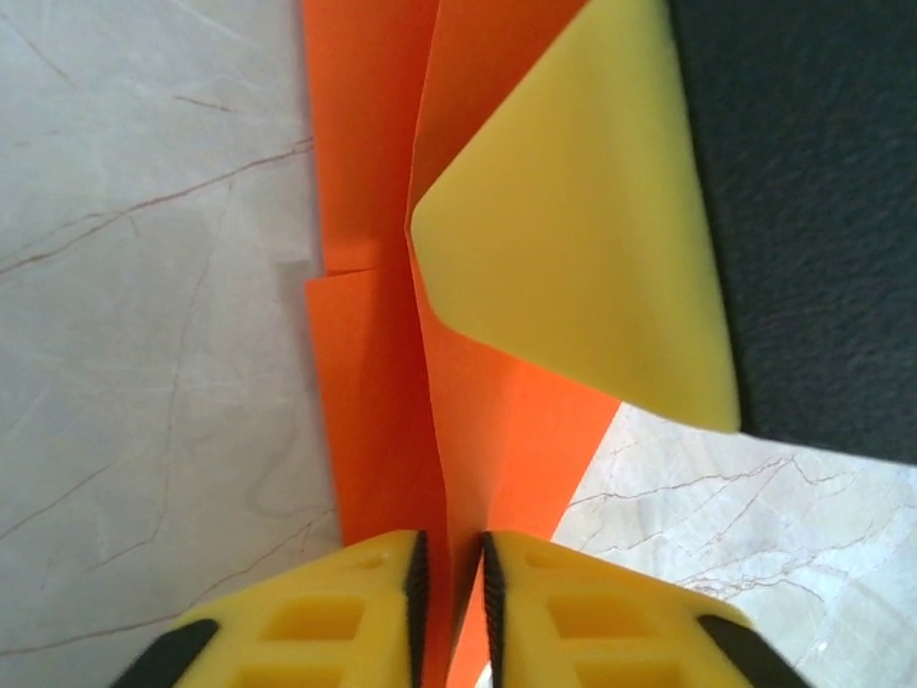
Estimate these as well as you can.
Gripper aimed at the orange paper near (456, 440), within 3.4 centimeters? yes
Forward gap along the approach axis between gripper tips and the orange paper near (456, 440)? 0.5 inches
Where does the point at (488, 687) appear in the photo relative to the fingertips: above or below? below
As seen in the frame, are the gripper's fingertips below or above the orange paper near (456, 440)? below
